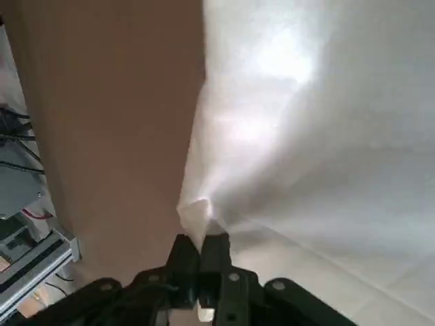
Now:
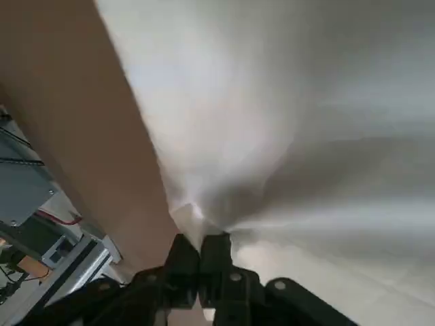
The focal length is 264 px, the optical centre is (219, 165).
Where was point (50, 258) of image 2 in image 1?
[7, 245]
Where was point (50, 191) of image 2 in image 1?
[39, 194]
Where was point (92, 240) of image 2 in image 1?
[59, 240]
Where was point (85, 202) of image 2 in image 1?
[68, 210]
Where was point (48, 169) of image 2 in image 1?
[45, 176]
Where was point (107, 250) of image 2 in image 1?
[71, 250]
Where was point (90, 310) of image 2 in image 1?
on the gripper
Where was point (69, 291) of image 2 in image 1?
[30, 282]
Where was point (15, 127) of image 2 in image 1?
[34, 145]
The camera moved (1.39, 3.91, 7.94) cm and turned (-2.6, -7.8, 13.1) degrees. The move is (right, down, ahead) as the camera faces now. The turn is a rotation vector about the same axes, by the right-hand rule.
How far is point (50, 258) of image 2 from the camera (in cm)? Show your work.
Match in image 1: (7, 245)
Lens distortion: small
Corrected for the turn = (7, 245) rotated by (2.6, 7.8, -13.1) degrees = (82, 263)
Disparity in x = 82 - 50 = 32 px
Pixels from centre = 82 - 219 = -137 px
Depth = (focal length × move right - pixels from centre × move ahead) / disparity = (264 × 1.39 - (-137) × 7.94) / 32 = (366.96 - (-1087.78)) / 32 = 1454.74 / 32 = 45.5 cm
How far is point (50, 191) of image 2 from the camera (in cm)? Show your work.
Match in image 1: (39, 194)
Lens distortion: small
Corrected for the turn = (39, 194) rotated by (2.6, 7.8, -13.1) degrees = (97, 213)
Disparity in x = 97 - 50 = 47 px
Pixels from centre = 97 - 219 = -122 px
Depth = (focal length × move right - pixels from centre × move ahead) / disparity = (264 × 1.39 - (-122) × 7.94) / 47 = (366.96 - (-968.68)) / 47 = 1335.64 / 47 = 28.4 cm
